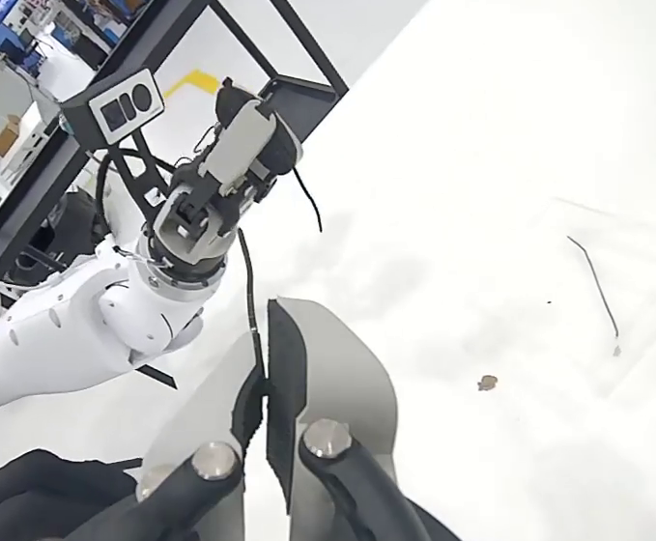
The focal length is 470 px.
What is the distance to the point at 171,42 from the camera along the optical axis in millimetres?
857

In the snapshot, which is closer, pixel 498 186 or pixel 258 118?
pixel 258 118

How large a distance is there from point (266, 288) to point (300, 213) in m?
0.101

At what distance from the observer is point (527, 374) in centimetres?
32.2

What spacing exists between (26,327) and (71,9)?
3587 mm

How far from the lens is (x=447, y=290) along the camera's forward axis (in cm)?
39.3

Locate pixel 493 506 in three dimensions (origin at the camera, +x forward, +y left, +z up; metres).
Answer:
(0.289, -0.101, -0.148)

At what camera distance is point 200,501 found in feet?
0.241

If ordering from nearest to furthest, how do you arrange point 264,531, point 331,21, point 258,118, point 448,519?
point 258,118
point 448,519
point 264,531
point 331,21

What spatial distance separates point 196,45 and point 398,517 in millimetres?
3752

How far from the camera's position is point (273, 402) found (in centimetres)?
10.8

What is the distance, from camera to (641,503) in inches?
9.91

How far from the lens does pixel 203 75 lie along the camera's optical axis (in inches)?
114.40

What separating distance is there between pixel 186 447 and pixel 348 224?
43.3 cm

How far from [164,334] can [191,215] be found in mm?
177

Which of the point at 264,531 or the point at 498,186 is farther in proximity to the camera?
the point at 498,186

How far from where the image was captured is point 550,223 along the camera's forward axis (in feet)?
1.218

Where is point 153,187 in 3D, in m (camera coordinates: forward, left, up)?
(0.377, 0.143, 0.063)

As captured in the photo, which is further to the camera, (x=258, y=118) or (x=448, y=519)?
(x=448, y=519)

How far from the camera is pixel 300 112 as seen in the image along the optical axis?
3.491 feet

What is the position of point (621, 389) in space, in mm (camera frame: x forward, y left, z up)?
(286, -173, -73)

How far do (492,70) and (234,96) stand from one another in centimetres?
33.9

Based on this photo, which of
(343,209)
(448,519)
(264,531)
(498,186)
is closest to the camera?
(448,519)
